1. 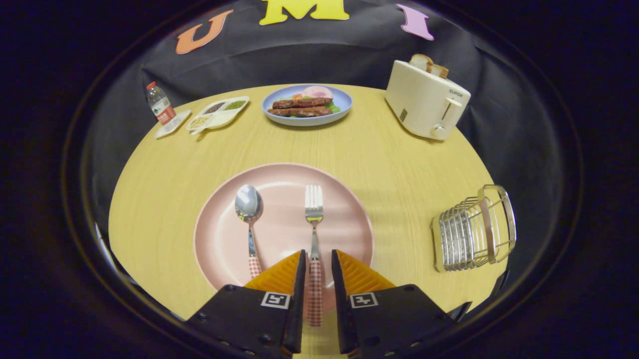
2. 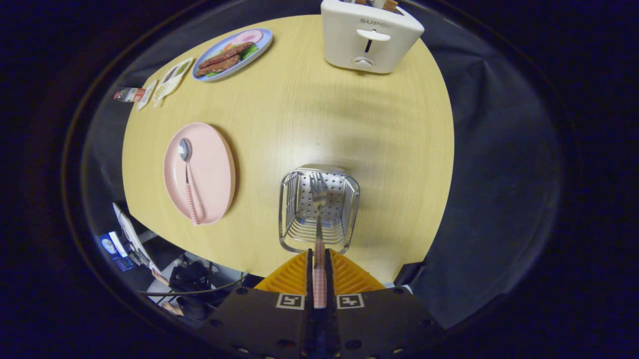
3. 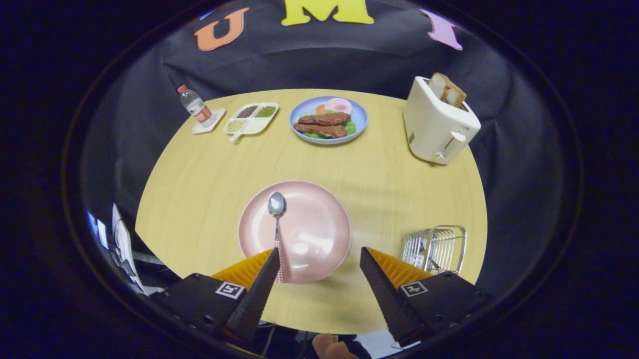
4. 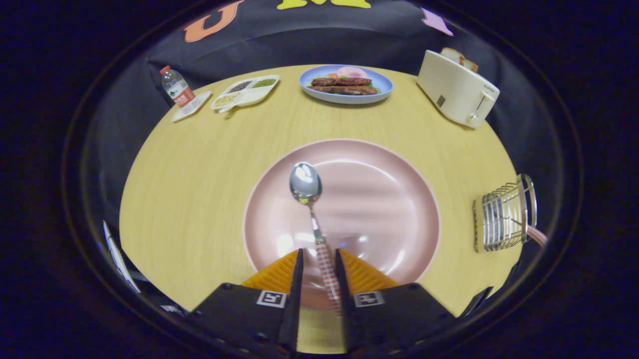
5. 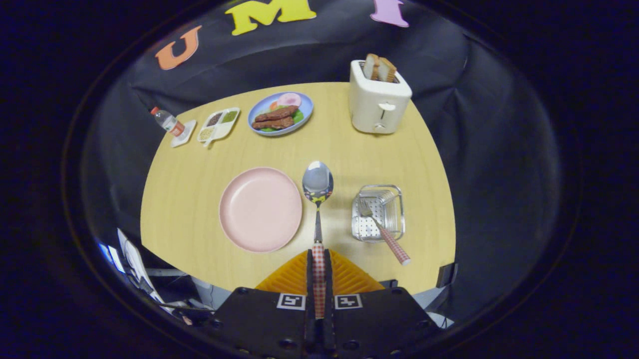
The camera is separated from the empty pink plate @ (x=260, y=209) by 0.330m.
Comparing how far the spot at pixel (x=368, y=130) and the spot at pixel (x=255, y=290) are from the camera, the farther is the spot at pixel (x=368, y=130).
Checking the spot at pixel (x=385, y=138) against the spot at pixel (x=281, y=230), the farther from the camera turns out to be the spot at pixel (x=385, y=138).
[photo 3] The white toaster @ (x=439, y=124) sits 0.226m from the camera.
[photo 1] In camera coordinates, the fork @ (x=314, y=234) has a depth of 0.168m.
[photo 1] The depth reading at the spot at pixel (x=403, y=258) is 0.157m.
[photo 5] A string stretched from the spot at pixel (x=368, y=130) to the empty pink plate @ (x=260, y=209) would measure 0.342m.
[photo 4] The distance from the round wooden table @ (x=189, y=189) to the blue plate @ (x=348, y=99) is 0.301m.
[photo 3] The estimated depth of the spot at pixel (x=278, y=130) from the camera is 0.395m.
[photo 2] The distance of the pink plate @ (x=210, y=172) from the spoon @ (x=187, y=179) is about 0.075m.
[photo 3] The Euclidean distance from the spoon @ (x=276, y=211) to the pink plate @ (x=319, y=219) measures 0.079m.
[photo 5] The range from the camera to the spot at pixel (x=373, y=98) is 0.276m.
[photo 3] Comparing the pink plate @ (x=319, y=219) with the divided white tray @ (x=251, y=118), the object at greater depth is the divided white tray.
